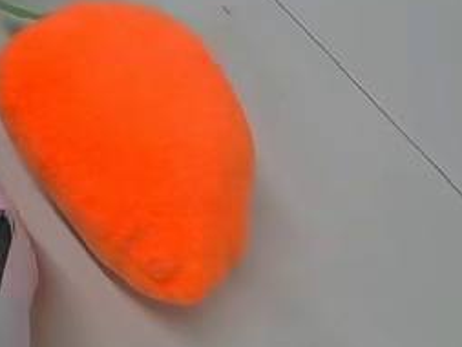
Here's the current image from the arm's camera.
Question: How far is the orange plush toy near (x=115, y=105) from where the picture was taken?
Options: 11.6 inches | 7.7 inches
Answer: 7.7 inches

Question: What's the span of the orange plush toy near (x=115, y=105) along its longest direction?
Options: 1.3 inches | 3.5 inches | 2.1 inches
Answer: 3.5 inches

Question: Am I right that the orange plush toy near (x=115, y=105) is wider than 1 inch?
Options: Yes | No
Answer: Yes

